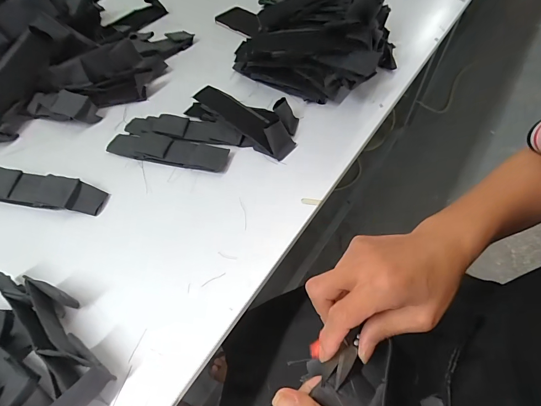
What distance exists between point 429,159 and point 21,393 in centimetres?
163.2

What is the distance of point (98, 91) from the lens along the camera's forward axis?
60.7 centimetres

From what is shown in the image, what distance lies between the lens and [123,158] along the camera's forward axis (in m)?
0.52

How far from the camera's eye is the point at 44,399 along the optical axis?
29.8 cm

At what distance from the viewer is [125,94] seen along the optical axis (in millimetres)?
616

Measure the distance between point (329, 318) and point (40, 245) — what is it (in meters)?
0.42

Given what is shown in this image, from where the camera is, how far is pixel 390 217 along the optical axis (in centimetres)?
149.0

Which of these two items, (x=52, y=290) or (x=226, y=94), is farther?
(x=226, y=94)

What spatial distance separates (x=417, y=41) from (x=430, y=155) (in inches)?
22.99

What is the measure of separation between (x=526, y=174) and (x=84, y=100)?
654 mm

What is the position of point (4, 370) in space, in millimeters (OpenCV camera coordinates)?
(-252, 160, 300)

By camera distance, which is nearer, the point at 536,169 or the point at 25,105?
the point at 536,169

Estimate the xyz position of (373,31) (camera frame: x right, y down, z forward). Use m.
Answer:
(0.166, -0.277, 0.508)

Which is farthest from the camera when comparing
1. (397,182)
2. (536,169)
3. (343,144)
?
(397,182)

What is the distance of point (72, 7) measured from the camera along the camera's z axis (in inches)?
24.38

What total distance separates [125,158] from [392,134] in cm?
123.1

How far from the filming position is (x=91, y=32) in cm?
63.9

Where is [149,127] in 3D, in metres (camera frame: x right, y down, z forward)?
(-0.207, -0.130, 0.542)

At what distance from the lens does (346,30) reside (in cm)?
49.5

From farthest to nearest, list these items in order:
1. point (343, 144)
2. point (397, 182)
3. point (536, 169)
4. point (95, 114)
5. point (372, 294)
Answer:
point (397, 182) > point (95, 114) > point (343, 144) > point (536, 169) > point (372, 294)

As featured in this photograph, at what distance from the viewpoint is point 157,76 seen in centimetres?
65.0

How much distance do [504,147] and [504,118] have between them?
0.15 meters

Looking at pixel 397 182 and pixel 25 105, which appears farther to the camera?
pixel 397 182
